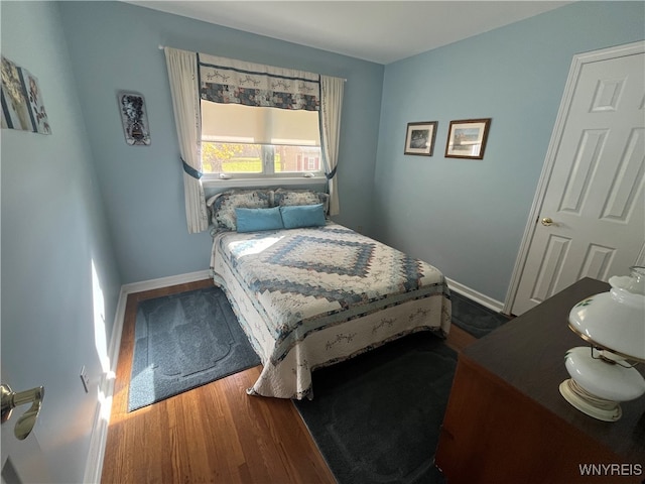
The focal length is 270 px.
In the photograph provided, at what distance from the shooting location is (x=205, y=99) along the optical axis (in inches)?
101

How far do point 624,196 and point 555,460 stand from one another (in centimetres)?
197

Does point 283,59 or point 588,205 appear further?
point 283,59

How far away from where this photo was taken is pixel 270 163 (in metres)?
3.13

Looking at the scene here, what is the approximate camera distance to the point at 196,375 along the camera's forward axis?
180 cm

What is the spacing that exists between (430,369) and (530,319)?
0.91 meters

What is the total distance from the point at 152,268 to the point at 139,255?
18cm

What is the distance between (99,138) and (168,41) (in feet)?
3.37

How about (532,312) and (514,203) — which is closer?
(532,312)

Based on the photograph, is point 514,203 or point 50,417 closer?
point 50,417

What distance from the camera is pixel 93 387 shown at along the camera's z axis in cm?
143

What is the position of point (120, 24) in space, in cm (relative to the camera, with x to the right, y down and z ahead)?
(-161, -173, 217)

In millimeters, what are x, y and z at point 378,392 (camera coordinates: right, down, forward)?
(353, 952, 1721)

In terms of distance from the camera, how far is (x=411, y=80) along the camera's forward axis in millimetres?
3156

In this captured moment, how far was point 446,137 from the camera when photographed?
2877 millimetres

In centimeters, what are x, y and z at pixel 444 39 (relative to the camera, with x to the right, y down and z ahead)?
(118, -195, 263)

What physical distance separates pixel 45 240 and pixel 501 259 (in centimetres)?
320

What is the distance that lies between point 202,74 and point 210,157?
74 cm

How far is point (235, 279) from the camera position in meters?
2.25

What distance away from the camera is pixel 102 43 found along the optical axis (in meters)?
2.15

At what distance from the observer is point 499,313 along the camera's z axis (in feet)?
8.64

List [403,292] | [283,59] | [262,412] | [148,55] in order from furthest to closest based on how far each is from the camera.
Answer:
[283,59] → [148,55] → [403,292] → [262,412]

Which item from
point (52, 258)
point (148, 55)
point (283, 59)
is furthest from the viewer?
point (283, 59)
